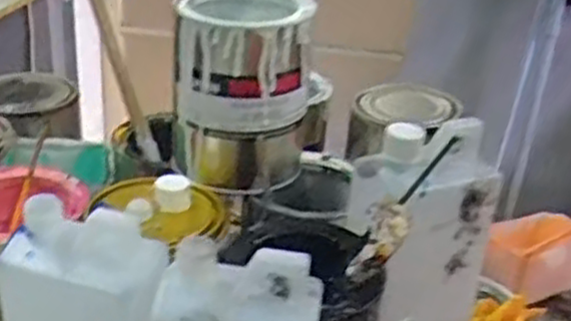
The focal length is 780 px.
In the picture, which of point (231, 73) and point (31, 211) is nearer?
point (31, 211)

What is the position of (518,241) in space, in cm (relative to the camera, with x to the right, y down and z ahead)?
(22.8, 8.0, 79.1)

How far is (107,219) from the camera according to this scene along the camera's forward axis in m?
0.467

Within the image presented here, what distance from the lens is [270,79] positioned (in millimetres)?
581

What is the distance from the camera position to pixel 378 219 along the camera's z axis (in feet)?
1.709

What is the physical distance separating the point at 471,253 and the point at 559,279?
0.766 ft

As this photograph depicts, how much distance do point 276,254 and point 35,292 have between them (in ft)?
0.501

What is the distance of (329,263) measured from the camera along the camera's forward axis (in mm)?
574

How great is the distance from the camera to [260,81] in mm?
579

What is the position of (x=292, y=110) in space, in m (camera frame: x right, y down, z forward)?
(0.005, -0.038, 0.615)

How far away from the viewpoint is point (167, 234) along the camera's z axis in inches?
22.28

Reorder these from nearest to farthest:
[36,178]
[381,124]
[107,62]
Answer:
[36,178] < [381,124] < [107,62]

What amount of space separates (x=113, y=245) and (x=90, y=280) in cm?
2.6

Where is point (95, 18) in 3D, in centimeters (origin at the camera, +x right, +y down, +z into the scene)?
(-54.4, -40.6, 223.1)

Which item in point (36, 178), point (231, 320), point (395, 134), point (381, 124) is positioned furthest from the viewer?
point (381, 124)

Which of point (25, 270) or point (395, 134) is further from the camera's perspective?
point (395, 134)

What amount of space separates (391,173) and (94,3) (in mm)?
1814

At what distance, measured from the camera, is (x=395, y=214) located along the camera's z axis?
511 millimetres

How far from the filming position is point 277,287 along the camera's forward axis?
0.455 metres

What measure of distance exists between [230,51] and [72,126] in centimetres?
30.3

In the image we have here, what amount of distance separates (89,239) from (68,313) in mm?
47

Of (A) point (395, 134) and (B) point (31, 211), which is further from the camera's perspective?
(A) point (395, 134)

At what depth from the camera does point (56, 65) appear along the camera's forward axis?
87.61 inches
